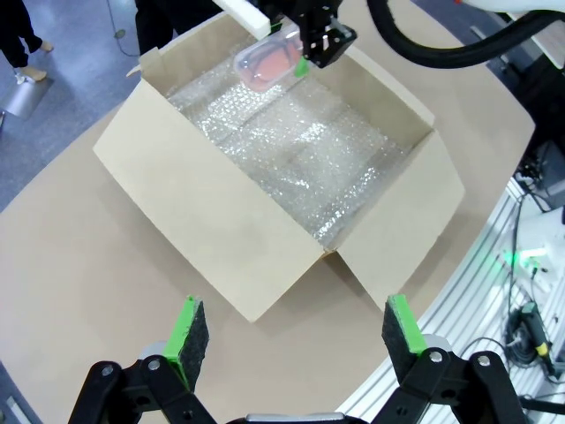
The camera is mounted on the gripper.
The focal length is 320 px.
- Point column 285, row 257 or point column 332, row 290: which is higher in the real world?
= point column 285, row 257
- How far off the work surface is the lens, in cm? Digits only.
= 44.7
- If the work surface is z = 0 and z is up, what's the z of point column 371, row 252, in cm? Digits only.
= 9.3
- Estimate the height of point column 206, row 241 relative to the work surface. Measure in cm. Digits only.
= 6.4
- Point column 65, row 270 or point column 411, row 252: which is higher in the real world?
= point column 411, row 252
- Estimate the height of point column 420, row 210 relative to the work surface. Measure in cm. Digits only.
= 8.2
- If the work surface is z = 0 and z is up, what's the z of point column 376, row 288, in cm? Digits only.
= 7.4
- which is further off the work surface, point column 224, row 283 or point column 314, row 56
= point column 314, row 56
